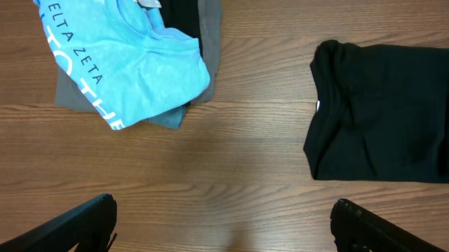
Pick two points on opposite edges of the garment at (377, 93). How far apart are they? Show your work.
Physical size ≈ 24.8 cm
Edges: (376, 180), (379, 45)
Size in the image = √((379 − 376)² + (180 − 45)²) = 135 px
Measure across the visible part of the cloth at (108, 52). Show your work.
Physical size ≈ 16.0 cm
Edges: (65, 69), (173, 28)
Size in the image = √((173 − 65)² + (69 − 28)²) = 116 px
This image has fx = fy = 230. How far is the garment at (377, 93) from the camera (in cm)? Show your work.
Depth = focal length × physical size ÷ size in the image = 230 × 24.8 ÷ 135 = 42.3 cm
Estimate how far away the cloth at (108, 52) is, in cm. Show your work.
Depth = focal length × physical size ÷ size in the image = 230 × 16.0 ÷ 116 = 31.7 cm
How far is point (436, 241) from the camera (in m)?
0.408
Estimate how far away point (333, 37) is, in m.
0.425
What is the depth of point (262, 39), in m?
0.437
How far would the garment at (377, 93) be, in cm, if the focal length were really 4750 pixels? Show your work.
Depth = focal length × physical size ÷ size in the image = 4750 × 24.8 ÷ 135 = 872.6 cm
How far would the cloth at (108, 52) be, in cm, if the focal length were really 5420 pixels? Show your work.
Depth = focal length × physical size ÷ size in the image = 5420 × 16.0 ÷ 116 = 747.6 cm
